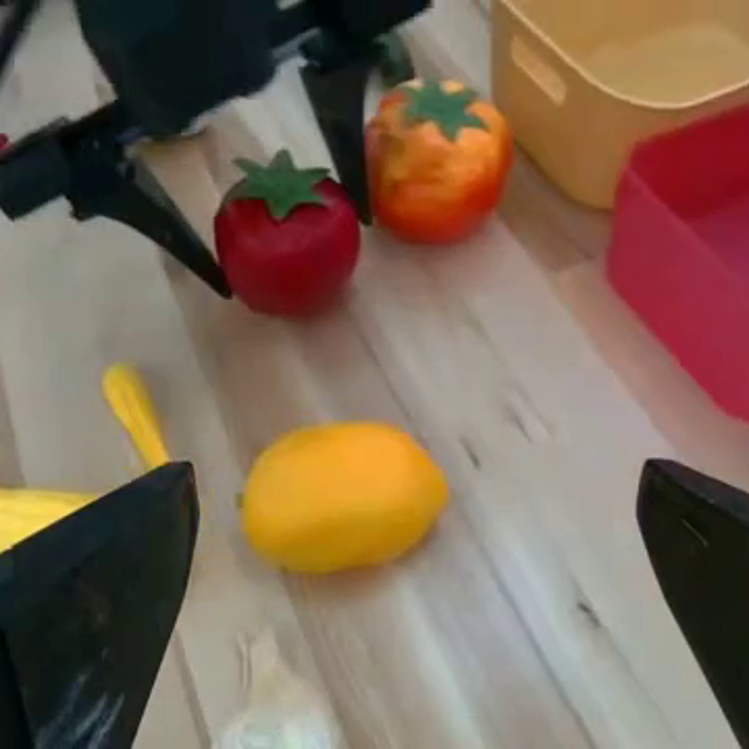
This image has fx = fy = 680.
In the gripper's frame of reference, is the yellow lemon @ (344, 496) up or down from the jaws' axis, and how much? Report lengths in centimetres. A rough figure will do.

Down: 6 centimetres.

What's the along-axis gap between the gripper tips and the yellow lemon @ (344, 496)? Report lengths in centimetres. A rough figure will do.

11 centimetres.

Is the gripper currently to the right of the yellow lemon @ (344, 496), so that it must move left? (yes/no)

Yes.

